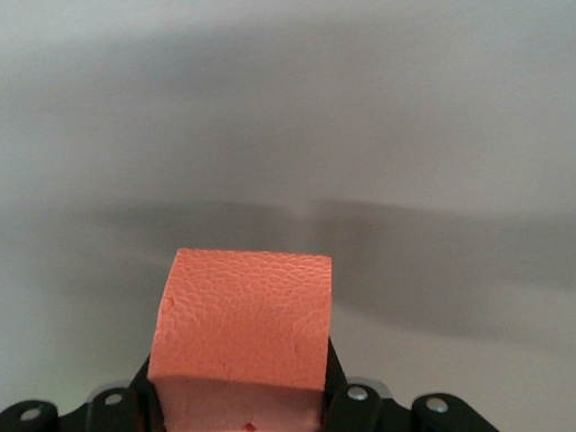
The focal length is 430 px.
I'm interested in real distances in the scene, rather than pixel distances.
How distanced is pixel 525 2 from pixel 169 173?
195 millimetres

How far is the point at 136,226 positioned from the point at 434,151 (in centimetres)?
18.3

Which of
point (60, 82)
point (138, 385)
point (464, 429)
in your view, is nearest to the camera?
point (464, 429)

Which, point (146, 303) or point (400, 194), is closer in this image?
point (400, 194)

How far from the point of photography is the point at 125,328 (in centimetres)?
31.4

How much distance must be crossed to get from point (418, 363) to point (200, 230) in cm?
15.5

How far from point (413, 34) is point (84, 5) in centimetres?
17.2

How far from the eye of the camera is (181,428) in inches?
5.20

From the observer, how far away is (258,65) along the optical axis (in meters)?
0.21

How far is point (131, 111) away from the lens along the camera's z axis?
243mm

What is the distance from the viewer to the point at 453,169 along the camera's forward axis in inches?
8.34

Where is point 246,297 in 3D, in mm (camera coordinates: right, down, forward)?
(-14, 27, 146)

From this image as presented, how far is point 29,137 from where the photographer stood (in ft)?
0.89

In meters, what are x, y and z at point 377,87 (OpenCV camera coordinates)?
(0.043, -0.061, 0.204)

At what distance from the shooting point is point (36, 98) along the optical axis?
256mm

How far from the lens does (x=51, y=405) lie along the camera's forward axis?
11.2 centimetres

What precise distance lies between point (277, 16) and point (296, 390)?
0.536 feet

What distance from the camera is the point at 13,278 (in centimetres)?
32.2

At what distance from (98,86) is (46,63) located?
0.119 feet

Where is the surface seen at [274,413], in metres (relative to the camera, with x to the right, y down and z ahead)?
(-0.004, 0.059, 0.130)

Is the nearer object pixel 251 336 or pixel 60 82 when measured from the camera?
pixel 251 336

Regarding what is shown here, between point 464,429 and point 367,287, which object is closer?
point 464,429

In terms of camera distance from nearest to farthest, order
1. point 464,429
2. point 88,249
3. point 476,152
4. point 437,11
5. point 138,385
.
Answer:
point 464,429 → point 138,385 → point 437,11 → point 476,152 → point 88,249
